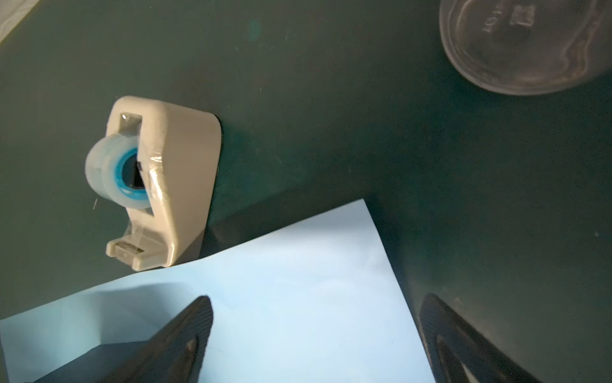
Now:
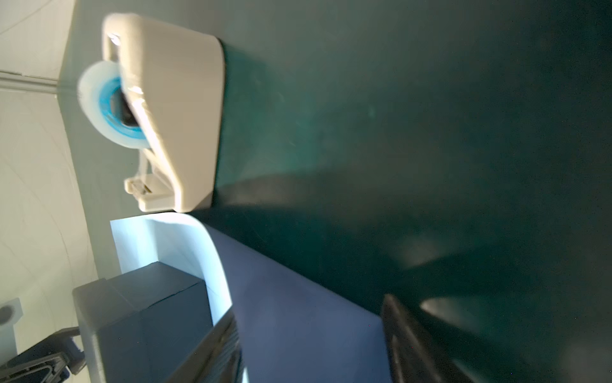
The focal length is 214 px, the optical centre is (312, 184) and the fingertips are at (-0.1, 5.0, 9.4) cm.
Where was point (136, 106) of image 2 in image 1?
[153, 172]
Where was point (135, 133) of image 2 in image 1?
[139, 195]
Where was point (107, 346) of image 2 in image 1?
out of view
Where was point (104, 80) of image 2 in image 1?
[122, 152]
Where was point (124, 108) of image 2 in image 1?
[135, 174]
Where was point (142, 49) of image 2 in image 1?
[165, 129]
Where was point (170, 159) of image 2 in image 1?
[171, 216]
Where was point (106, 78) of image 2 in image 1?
[124, 150]
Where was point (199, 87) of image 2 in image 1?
[202, 154]
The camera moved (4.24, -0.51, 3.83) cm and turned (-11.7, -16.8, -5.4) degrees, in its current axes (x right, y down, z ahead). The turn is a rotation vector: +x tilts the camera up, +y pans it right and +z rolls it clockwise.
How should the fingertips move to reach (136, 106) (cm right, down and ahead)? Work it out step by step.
Same point in image 1: (153, 172)
Lens distortion: small
Corrected for the turn = (153, 172) rotated by (11.7, 16.8, 5.4) degrees = (235, 121)
Disparity in x = 235 - 136 = 99 px
Pixels from centre = 235 - 312 = -77 px
Depth = (focal length · move right - pixels from centre · move ahead) / disparity = (214 · 4.24 - (-77) · 3.83) / 99 = (907.36 - (-294.91)) / 99 = 1202.27 / 99 = 12.1 cm
Right of the camera ≈ -10.0 cm
Down from the camera ≈ -4.2 cm
From the fingertips = (right, down, depth) - fingertips = (-10.0, -4.2, 12.1) - (-0.1, 5.0, 9.4) = (-9.9, -9.2, 2.7) cm
Between the fingers? no
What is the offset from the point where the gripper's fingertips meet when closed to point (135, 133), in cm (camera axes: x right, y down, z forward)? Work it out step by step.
Same point in image 1: (139, 195)
Lens distortion: small
Corrected for the turn = (139, 195) rotated by (11.7, 16.8, 5.4) degrees = (225, 141)
Disparity in x = 225 - 135 = 90 px
Pixels from centre = 225 - 312 = -87 px
Depth = (focal length · move right - pixels from centre · move ahead) / disparity = (214 · 4.24 - (-87) · 3.83) / 90 = (907.36 - (-333.21)) / 90 = 1240.57 / 90 = 13.8 cm
Right of the camera ≈ -11.5 cm
Down from the camera ≈ -3.1 cm
From the fingertips = (right, down, depth) - fingertips = (-11.5, -3.1, 13.8) - (-0.1, 5.0, 9.4) = (-11.4, -8.1, 4.4) cm
Between the fingers? no
